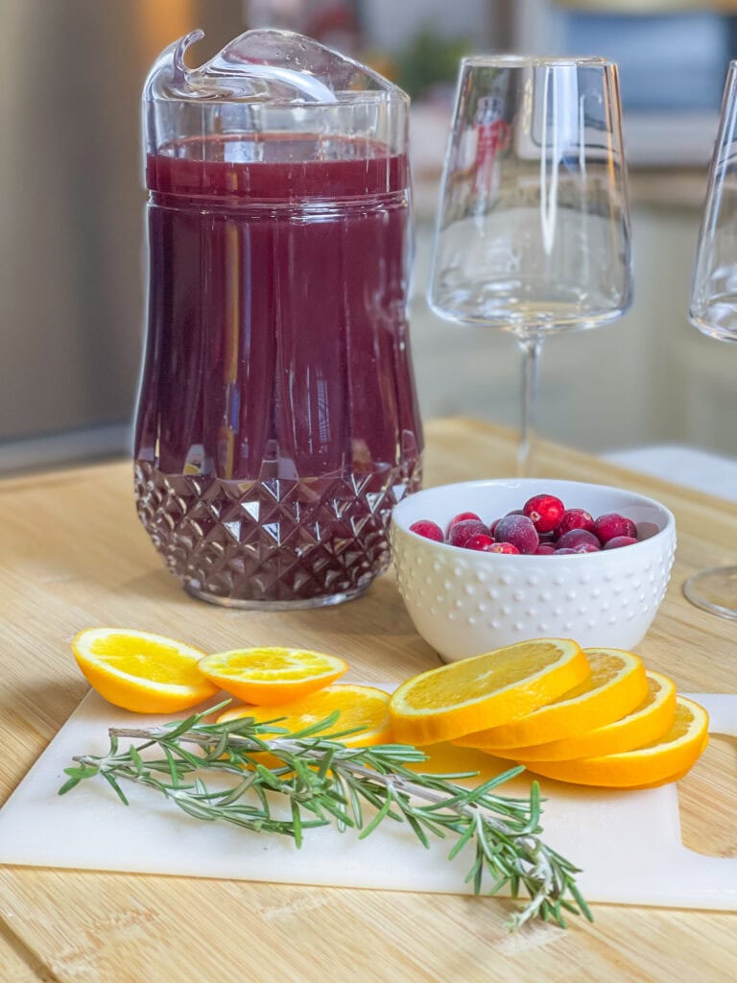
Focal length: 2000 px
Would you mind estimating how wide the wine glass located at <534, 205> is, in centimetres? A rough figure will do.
Approximately 9 cm
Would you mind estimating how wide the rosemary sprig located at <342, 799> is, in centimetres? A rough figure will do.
Approximately 4 cm
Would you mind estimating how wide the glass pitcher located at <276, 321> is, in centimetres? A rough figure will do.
Approximately 11 cm
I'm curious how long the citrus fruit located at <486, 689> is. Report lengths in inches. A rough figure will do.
Approximately 3 in
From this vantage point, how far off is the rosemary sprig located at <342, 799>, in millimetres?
Approximately 670 mm
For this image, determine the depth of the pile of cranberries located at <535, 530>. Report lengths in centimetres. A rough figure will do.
Approximately 83 cm
